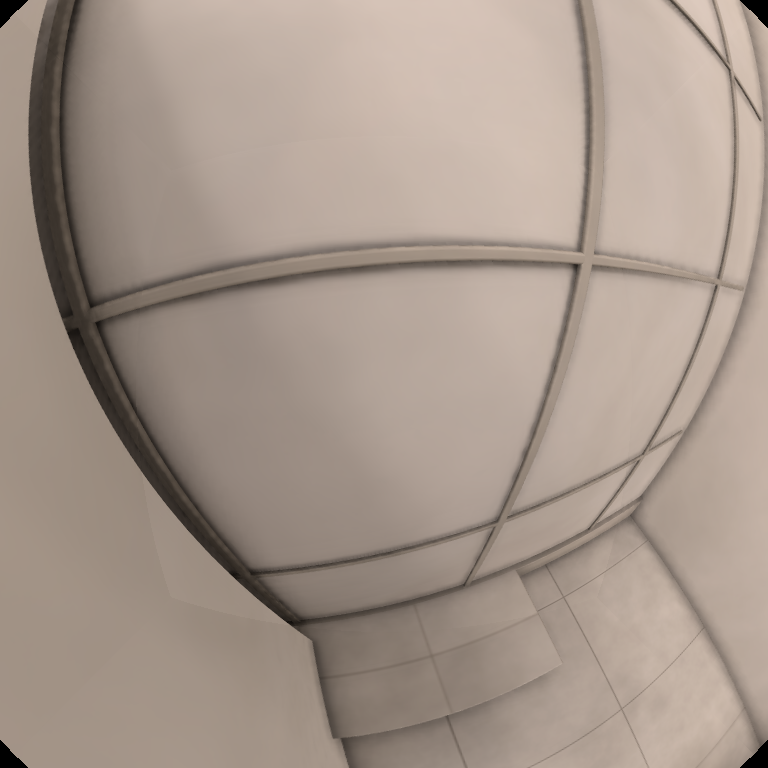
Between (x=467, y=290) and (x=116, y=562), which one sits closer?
(x=116, y=562)

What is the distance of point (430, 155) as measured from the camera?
0.120 metres

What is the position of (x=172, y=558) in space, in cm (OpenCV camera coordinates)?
(-12.1, 10.0, 13.3)

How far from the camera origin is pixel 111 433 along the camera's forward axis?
0.109 meters

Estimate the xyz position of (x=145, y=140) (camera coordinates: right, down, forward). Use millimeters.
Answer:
(-106, -108, 81)

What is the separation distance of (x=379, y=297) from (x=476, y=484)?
0.203 m

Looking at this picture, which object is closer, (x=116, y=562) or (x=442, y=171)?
(x=116, y=562)

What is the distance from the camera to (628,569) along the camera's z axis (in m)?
0.475

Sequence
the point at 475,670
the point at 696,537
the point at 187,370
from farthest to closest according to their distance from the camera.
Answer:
the point at 696,537
the point at 475,670
the point at 187,370

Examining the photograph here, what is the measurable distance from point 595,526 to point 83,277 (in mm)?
823

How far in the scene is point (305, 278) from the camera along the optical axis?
0.464 feet

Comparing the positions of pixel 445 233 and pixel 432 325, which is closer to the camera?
pixel 445 233

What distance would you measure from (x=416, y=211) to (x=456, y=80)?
0.246 ft

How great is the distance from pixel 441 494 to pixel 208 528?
208 mm

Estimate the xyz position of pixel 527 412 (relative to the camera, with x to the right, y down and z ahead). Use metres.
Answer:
(0.116, 0.023, 0.237)

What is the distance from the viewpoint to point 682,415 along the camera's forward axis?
1.259 ft

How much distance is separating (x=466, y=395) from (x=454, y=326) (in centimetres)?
5.4

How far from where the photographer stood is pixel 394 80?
0.095 m

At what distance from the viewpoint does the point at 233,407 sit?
0.557ft

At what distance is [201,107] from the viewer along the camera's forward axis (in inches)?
3.23

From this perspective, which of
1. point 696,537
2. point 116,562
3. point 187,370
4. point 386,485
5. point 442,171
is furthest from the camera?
point 696,537

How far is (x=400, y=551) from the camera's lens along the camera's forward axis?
1.017 feet

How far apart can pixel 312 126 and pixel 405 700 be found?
2.033ft
